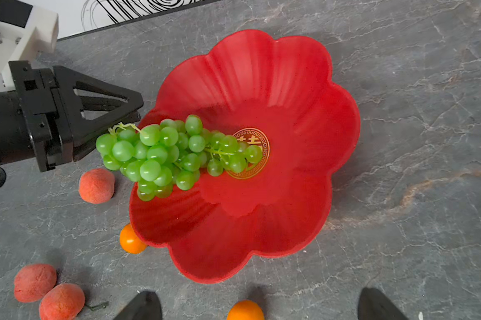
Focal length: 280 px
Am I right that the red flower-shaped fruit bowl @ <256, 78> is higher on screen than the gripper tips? yes
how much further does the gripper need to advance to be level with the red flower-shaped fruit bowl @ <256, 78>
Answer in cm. 27.5 centimetres
